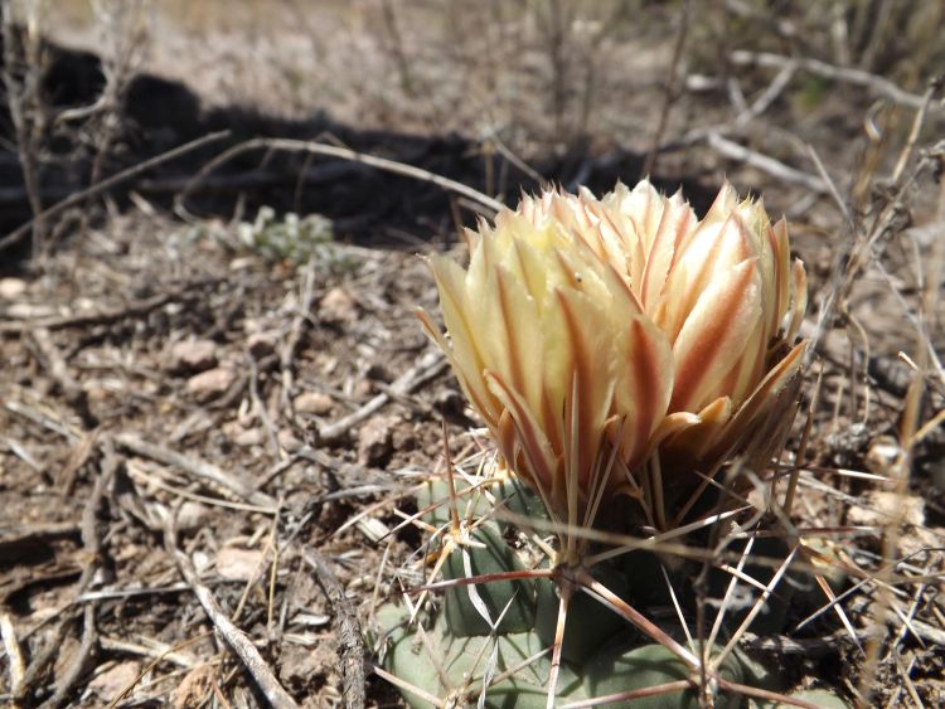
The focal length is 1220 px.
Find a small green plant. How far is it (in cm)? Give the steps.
Pixel: (287, 237)
Edges: (237, 231), (333, 242)
Apparent size = √((333 - 237)² + (242 - 231)²) = 97 px
Actual size ≈ 2.7 cm
Distance = focal length · actual size / apparent size = 1220 · 2.7 / 97 = 34.0 cm
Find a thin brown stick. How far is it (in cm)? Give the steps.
Pixel: (194, 469)
Edges: (116, 436), (275, 503)
Apparent size = √((275 - 116)² + (503 - 436)²) = 173 px
Actual size ≈ 3.7 cm
Distance = focal length · actual size / apparent size = 1220 · 3.7 / 173 = 26.1 cm
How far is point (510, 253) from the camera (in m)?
0.169
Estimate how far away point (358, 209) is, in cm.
38.7
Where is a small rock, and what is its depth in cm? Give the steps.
Pixel: (887, 509)
Edges: (847, 511), (924, 508)
Apparent size = √((924 - 847)² + (511 - 508)²) = 77 px
Actual size ≈ 1.5 cm
Distance = focal length · actual size / apparent size = 1220 · 1.5 / 77 = 23.8 cm
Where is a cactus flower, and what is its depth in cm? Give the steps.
Pixel: (620, 340)
Edges: (458, 374), (805, 295)
Apparent size = √((805 - 458)² + (374 - 295)²) = 356 px
Actual size ≈ 5.0 cm
Distance = focal length · actual size / apparent size = 1220 · 5.0 / 356 = 17.1 cm
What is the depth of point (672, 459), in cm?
18.2
